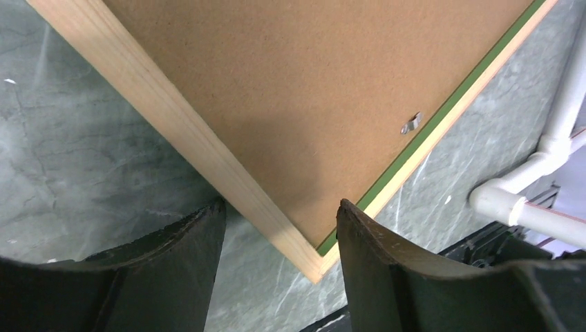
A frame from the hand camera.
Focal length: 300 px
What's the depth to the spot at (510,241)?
0.433 m
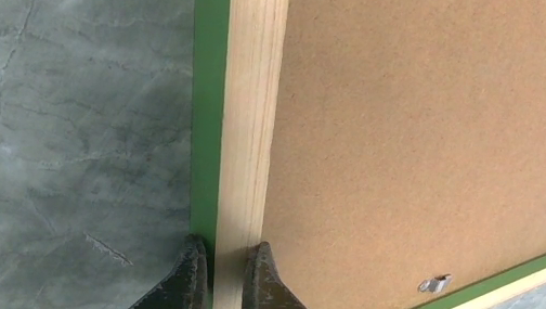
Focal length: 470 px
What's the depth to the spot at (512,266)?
0.276 m
